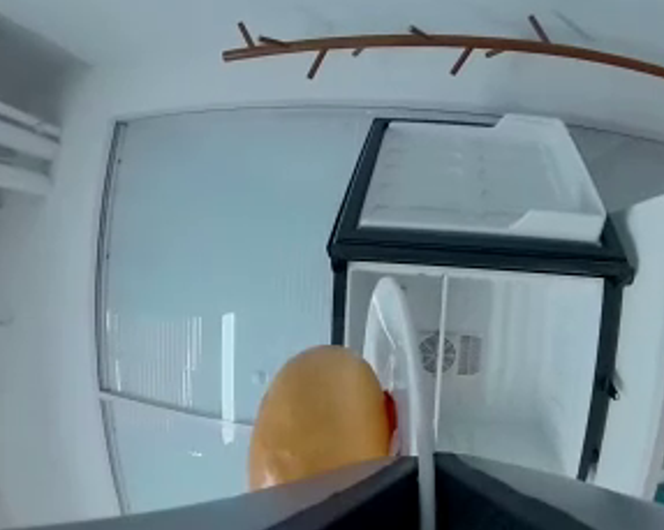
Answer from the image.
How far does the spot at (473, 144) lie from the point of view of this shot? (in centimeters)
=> That's 64.2 centimeters.
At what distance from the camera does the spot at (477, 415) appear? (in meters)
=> 0.681 meters from the camera.
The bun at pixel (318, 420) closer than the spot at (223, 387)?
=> yes
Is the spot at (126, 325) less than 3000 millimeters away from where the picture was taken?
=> yes
